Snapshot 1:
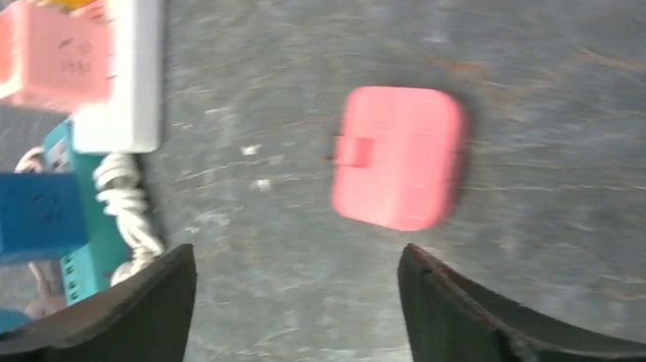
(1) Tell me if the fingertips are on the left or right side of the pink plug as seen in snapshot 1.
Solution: Right.
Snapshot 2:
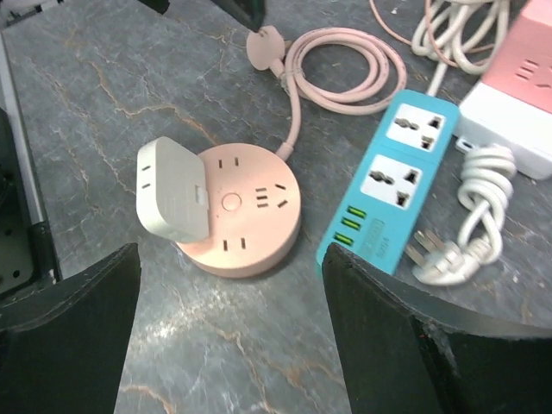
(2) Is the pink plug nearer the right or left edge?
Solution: Right.
